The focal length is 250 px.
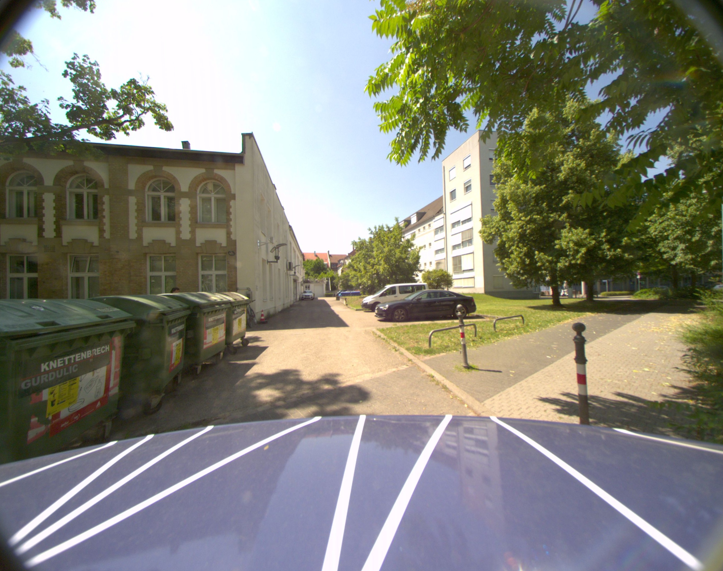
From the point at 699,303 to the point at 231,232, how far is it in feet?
46.3

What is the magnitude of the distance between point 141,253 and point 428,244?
37329 mm

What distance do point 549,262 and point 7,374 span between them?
55.9ft

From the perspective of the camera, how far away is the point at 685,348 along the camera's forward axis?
338 cm

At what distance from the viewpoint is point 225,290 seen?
11.9 m

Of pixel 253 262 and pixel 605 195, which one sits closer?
pixel 605 195

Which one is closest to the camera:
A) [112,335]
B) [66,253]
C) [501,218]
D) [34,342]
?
[34,342]

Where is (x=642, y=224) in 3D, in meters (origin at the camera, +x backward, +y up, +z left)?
(-2.17, 0.52, -2.41)

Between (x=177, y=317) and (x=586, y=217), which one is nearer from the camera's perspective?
(x=586, y=217)

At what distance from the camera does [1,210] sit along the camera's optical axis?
34.2ft

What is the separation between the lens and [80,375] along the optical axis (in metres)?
2.21

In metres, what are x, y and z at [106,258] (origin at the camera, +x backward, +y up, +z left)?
(-10.87, 1.13, 10.78)

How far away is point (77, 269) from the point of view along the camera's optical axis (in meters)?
11.6

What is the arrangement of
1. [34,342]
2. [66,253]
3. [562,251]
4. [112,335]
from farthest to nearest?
[562,251]
[66,253]
[112,335]
[34,342]

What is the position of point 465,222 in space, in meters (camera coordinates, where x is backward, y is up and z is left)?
(-33.79, 8.30, -13.77)

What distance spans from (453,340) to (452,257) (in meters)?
31.0

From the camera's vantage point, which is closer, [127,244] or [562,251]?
[127,244]

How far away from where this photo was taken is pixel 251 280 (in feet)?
38.5

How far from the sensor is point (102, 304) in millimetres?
10819

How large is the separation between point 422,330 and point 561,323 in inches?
228

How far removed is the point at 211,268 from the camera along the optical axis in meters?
12.2

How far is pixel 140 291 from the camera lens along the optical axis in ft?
36.4

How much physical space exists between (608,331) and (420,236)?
37537 millimetres
